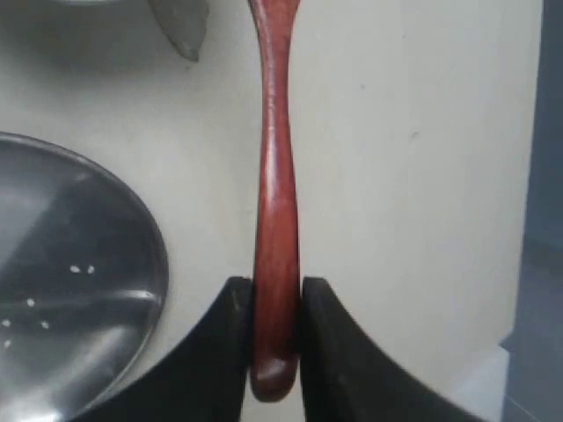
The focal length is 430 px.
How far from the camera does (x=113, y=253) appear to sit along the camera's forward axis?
25.7 cm

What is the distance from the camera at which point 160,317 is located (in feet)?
0.986

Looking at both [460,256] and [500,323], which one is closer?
[460,256]

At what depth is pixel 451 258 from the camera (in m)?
0.491

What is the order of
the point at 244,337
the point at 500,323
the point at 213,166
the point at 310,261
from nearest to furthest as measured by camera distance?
the point at 244,337 → the point at 213,166 → the point at 310,261 → the point at 500,323

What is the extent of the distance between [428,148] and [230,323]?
0.345 meters

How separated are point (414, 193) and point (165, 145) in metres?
0.248

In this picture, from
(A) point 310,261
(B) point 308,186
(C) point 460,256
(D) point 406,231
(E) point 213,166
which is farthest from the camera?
(C) point 460,256

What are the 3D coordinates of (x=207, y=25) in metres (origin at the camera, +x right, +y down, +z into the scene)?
(-0.042, -0.096, 0.247)

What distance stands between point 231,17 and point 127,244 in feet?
0.481

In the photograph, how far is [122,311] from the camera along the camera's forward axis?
27.4cm

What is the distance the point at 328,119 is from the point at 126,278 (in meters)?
0.176

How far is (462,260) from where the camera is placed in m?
0.505

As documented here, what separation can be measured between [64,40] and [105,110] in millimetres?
38

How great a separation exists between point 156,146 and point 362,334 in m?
0.198

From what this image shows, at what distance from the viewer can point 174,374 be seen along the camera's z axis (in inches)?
2.81

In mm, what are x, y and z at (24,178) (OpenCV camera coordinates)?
(-126, -7, 216)

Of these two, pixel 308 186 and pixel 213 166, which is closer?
pixel 213 166

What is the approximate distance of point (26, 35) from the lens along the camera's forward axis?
20.4cm

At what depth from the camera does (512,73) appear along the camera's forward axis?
1.392ft

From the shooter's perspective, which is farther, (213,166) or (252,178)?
(252,178)

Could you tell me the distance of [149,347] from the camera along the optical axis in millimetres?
304

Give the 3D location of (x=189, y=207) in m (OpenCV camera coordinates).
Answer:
(-0.059, 0.009, 0.282)
